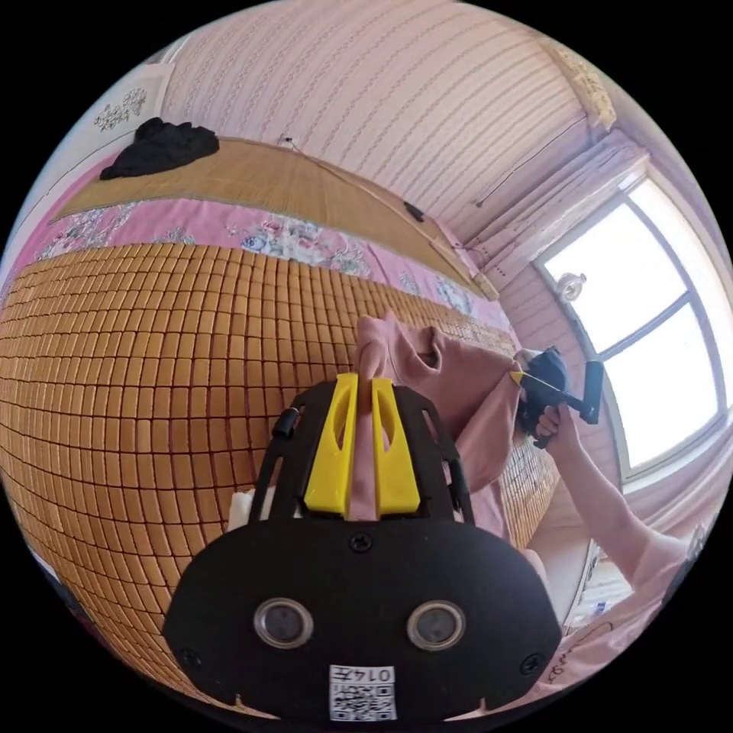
> farther from camera: the surface at (371, 215) than the surface at (497, 205)? Yes or no?
No
> By how much does the camera's distance to the surface at (486, 262) exceed its distance to the surface at (438, 211) (m)? Digits only.
0.24
> I'd like to know which is nearer the camera: the surface at (393, 299) or the surface at (223, 492).
surface at (223, 492)
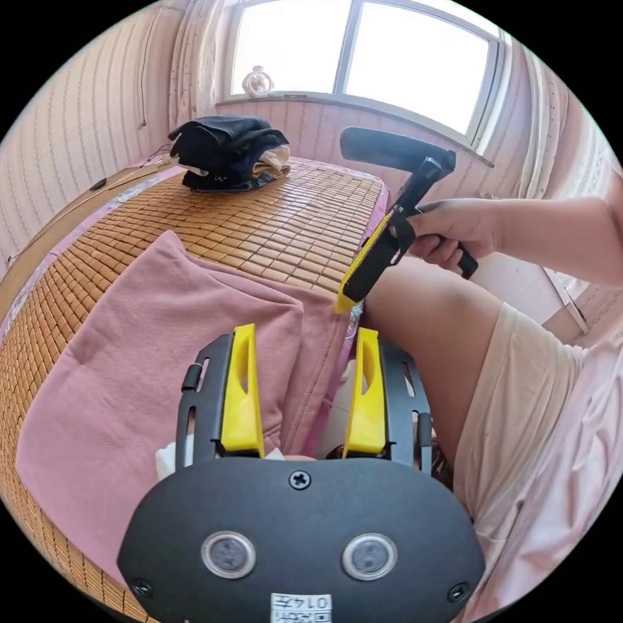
> farther from camera: the surface at (461, 393) than the surface at (406, 317)? Yes or no?
No
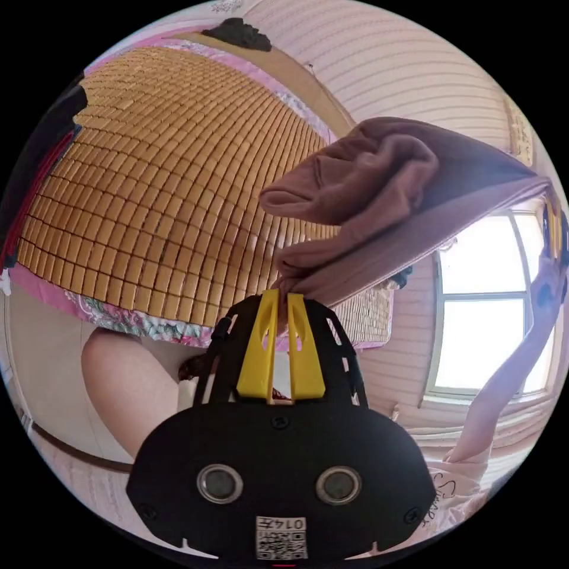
> farther from camera: the surface at (217, 272) than the surface at (158, 325)? Yes or no?
Yes
